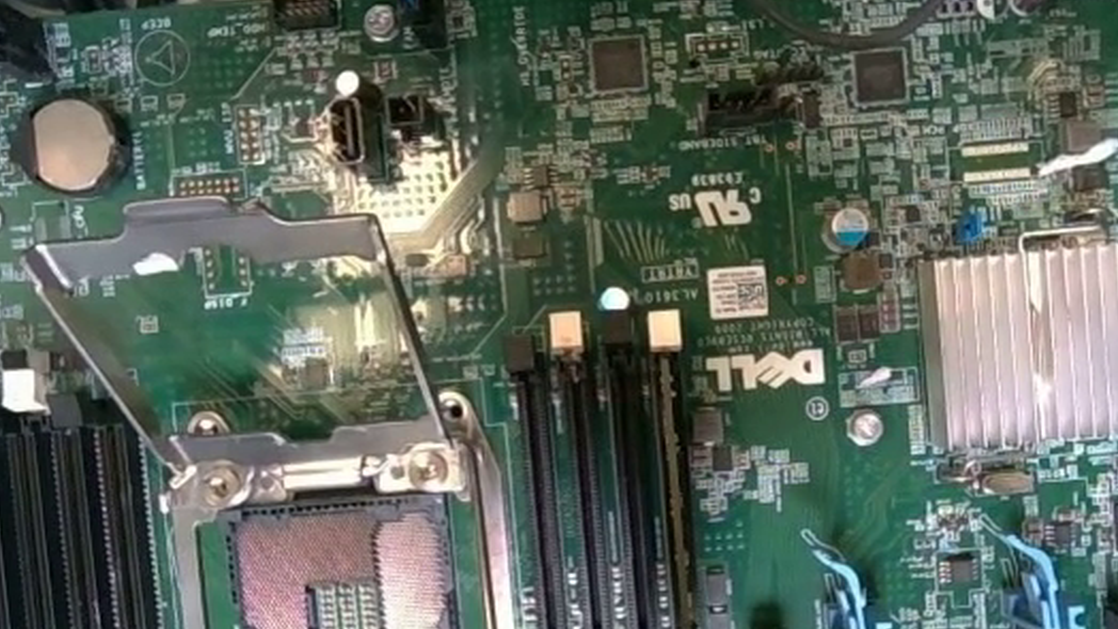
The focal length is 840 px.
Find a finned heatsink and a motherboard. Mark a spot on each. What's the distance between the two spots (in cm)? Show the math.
Finned heatsink: pixel (1031, 331), depth: about 18.1 cm
Motherboard: pixel (464, 363), depth: about 19.3 cm
Difference in the image plane: about 12.5 cm
Depth difference = 19.3 - 18.1 = 1.2 cm
Total distance = sqrt(difference in the image plane^2 + depth difference^2) = sqrt(12.5^2 + 1.2^2) = 12.6 cm
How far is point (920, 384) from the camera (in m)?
0.191
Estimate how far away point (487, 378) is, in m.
0.193
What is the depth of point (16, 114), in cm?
19.1
